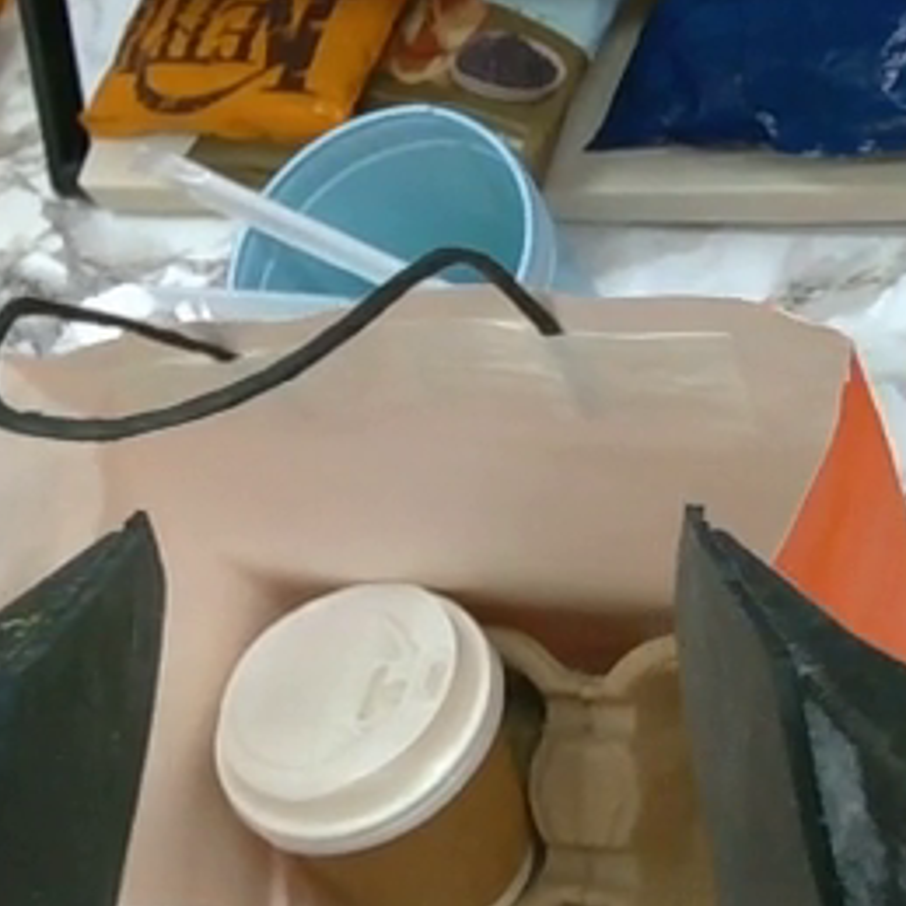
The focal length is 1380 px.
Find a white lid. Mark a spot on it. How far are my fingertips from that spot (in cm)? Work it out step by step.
Where the fingertips would meet: pixel (414, 570), depth ≈ 14.9 cm
White lid: pixel (365, 697), depth ≈ 40.4 cm
Ahead = object depth − fingertip depth = 40.4 − 14.9 = 25.5 cm
Right of the fingertips ≈ -2.5 cm
Down from the fingertips ≈ 7.1 cm
Total distance = √(ahead² + right² + down²) = √(25.5² + (-2.5)² + 7.1²) = 26.6 cm
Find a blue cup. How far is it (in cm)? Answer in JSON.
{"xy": [411, 180], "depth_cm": 47.7}
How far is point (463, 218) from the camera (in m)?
0.495
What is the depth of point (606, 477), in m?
0.341
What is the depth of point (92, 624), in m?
0.120
